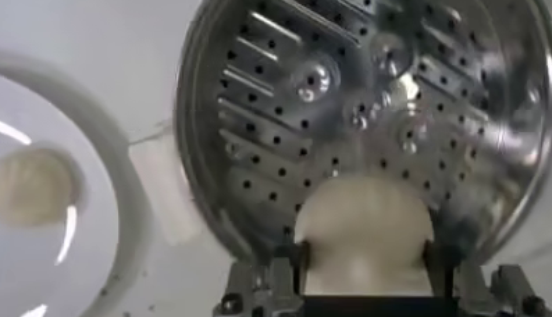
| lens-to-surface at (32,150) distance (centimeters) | 50.9 |
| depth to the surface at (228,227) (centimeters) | 33.8 |
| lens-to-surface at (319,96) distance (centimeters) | 38.0 |
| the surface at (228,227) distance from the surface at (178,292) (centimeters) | 26.7 |
